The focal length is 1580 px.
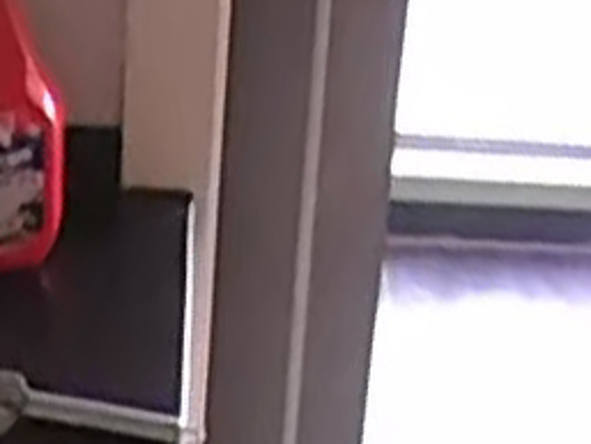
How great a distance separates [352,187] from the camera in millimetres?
1475

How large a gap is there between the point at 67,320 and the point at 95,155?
0.367 ft

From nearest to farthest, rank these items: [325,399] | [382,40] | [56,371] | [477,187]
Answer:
[56,371]
[382,40]
[325,399]
[477,187]

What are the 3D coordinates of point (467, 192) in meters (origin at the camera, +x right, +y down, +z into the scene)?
(0.227, -0.039, 2.092)

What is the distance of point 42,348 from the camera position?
105.2 centimetres

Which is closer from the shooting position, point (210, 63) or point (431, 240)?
point (210, 63)

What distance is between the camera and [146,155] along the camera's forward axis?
3.691 feet

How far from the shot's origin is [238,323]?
1538 mm

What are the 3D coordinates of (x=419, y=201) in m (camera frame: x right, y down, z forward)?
(0.171, -0.029, 2.186)

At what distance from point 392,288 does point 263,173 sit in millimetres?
876

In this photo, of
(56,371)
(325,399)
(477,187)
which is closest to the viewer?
(56,371)

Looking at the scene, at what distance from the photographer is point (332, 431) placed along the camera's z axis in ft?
5.267

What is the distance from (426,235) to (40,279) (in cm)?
127.6

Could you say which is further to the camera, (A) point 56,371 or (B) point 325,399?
(B) point 325,399

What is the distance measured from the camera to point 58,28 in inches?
43.43

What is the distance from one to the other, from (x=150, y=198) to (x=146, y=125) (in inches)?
3.07

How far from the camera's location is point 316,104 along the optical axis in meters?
1.459

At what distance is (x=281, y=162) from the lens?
4.998 ft

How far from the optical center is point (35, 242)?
0.995 metres

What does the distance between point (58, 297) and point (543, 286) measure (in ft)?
4.366

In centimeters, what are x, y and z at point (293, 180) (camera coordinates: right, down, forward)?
(-0.2, -4.0, 151.6)
